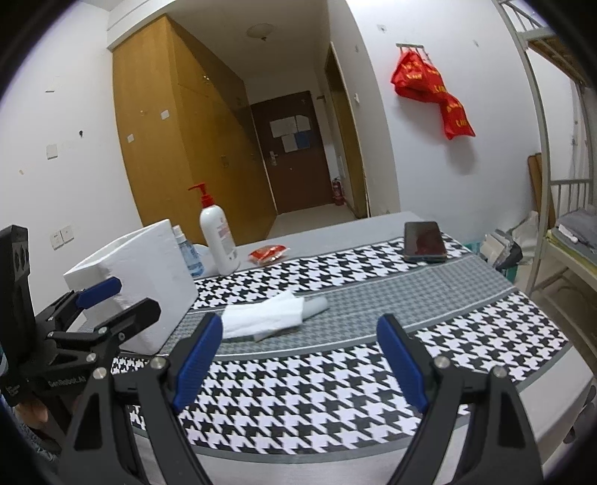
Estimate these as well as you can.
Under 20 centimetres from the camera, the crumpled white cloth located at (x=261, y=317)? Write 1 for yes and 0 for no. 0
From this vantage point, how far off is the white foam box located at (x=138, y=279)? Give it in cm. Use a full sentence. The distance from the camera to the white foam box located at (x=138, y=279) comes out to 26.9 centimetres.
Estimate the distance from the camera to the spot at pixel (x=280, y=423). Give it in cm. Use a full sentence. Relative to the camera, the spot at pixel (x=280, y=423) sits at a depth of 16.2 centimetres.
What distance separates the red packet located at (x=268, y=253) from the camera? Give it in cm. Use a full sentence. The red packet located at (x=268, y=253) has a depth from the camera of 46.5 centimetres.
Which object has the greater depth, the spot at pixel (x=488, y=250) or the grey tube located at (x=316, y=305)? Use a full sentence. Of the two, the spot at pixel (x=488, y=250) and the grey tube located at (x=316, y=305), the farther is the spot at pixel (x=488, y=250).
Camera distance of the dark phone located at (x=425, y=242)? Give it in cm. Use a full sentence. The dark phone located at (x=425, y=242) lies at roughly 36.8 centimetres from the camera.
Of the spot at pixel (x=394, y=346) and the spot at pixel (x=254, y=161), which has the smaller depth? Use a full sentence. Of the spot at pixel (x=394, y=346) and the spot at pixel (x=254, y=161), the lower depth value goes to the spot at pixel (x=394, y=346).
